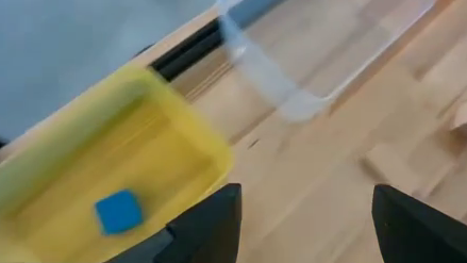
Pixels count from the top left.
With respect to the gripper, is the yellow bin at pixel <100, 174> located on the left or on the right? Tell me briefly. Confirmed: left.
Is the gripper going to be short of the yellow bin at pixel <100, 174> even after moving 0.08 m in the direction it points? yes
